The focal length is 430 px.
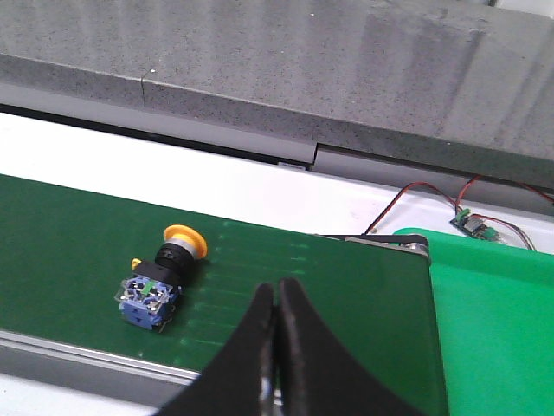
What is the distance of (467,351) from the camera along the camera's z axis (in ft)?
1.295

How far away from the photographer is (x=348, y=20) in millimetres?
789

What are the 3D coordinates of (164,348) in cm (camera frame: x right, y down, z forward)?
(-7.6, 10.5, 29.8)

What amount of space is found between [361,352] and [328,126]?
0.942ft

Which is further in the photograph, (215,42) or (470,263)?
(215,42)

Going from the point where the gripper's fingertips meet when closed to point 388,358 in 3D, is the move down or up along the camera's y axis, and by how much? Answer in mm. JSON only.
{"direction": "down", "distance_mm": 84}

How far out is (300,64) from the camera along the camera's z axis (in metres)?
0.616

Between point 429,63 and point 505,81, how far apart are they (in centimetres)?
11.5

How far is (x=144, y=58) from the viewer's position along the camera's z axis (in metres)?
0.570

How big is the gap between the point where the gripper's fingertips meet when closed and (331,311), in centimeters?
22.9

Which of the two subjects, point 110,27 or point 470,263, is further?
point 110,27

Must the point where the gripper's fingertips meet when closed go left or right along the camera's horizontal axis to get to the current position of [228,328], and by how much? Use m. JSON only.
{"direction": "left", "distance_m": 0.036}

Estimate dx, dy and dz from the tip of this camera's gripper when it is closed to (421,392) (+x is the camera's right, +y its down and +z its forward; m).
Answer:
(0.097, 0.101, 0.178)

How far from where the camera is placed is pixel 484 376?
377 mm

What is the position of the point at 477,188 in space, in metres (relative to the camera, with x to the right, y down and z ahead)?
(0.264, -0.012, 0.558)

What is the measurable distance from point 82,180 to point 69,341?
270 mm

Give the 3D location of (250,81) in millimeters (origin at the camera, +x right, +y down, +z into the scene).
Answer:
(-31, -152, 558)

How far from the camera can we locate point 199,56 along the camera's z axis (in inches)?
23.38

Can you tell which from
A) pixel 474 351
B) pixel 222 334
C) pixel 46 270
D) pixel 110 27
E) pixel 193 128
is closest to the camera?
pixel 222 334

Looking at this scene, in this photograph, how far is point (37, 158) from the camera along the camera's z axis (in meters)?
0.540

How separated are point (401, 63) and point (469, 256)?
33.4 cm

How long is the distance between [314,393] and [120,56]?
0.585 m

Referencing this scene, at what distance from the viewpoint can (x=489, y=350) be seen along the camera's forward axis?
39.8cm

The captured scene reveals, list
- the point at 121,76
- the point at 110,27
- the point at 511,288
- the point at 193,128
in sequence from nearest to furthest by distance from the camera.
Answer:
1. the point at 511,288
2. the point at 121,76
3. the point at 193,128
4. the point at 110,27

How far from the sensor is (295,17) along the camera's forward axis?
30.03 inches

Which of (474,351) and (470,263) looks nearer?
(474,351)

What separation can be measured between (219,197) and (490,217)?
32.9cm
